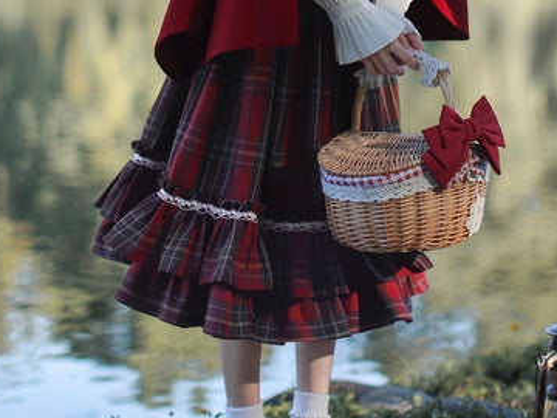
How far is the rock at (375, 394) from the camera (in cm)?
614.8
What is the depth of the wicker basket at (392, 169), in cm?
420.3
